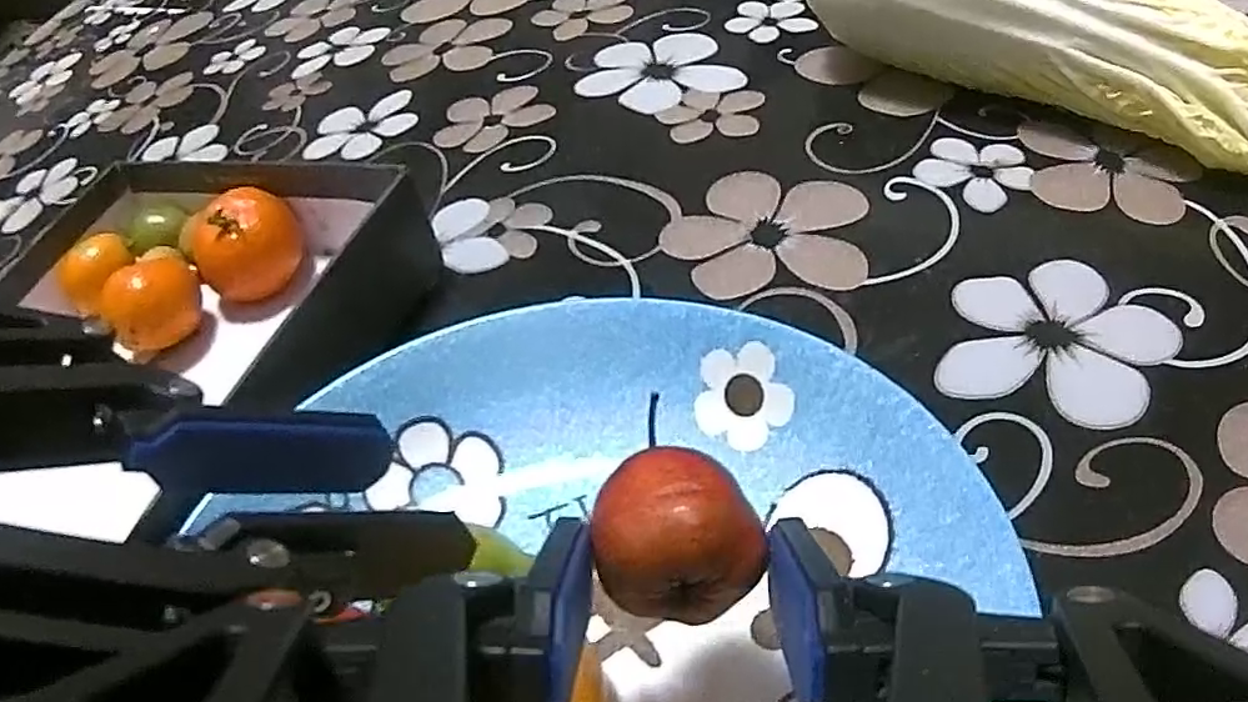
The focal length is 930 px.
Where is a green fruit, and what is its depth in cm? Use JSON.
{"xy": [155, 224], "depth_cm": 34.0}
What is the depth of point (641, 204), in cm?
33.4
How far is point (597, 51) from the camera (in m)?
0.427
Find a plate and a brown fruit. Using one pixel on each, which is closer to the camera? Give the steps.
Plate: at (509, 416), depth ≈ 24.7 cm
Brown fruit: at (682, 546), depth ≈ 13.7 cm
Comparison: 13.7 < 24.7
Answer: brown fruit
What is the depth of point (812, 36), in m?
0.408
